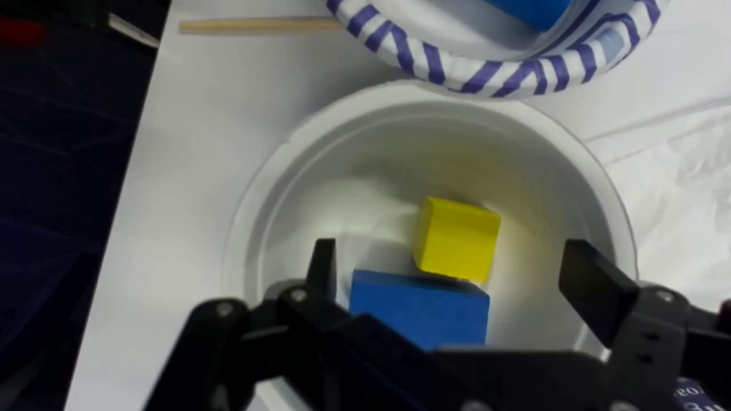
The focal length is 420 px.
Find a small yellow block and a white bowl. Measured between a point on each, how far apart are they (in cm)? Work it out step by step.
Small yellow block: pixel (458, 227), depth ≈ 19.4 cm
White bowl: pixel (407, 141), depth ≈ 18.6 cm
Offset across the image ≈ 4.6 cm
Depth offset = 19.4 − 18.6 = 0.8 cm
Distance = √(offset across the image² + depth offset²) = √(4.6² + 0.8²) = 4.7 cm
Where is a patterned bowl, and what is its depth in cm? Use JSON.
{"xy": [453, 40], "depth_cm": 20.4}
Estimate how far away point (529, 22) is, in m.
0.197
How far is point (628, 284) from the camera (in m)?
0.126
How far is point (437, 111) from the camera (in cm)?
16.8
